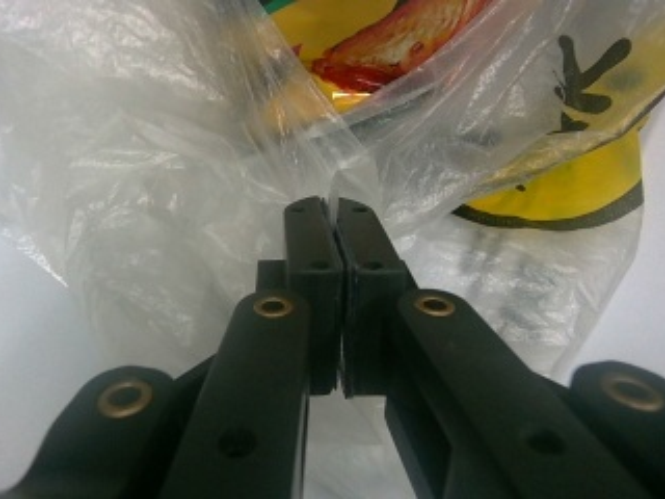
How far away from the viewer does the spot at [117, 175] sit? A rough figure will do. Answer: 117 mm
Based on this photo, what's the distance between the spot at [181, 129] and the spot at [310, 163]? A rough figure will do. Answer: 40 mm
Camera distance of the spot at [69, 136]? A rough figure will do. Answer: 119 mm
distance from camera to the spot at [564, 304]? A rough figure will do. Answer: 154 mm
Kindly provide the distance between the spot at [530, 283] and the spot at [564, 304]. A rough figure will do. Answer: 13 mm
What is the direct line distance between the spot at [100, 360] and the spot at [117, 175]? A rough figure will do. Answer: 49 mm
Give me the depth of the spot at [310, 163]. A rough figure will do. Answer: 126 mm
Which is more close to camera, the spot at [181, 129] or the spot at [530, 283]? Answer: The spot at [181, 129]
